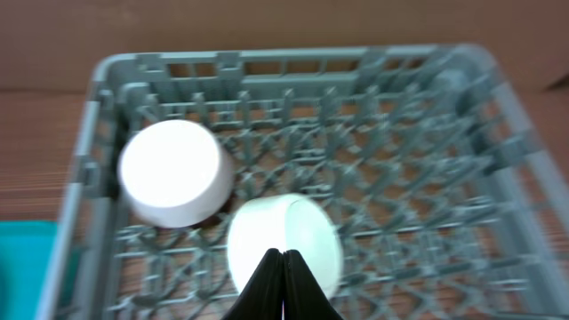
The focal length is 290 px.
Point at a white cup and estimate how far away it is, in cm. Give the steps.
Position in the image: (174, 161)
Opposite edges: (153, 124), (199, 221)
Apparent size = sqrt((199 - 153)^2 + (221 - 124)^2) = 107 px
Real size ≈ 11.4 cm
Distance from the camera = focal length * real size / apparent size = 290 * 11.4 / 107 = 30.9 cm
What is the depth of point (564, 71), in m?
0.452
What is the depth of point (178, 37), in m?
0.368
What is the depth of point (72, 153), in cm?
39.4
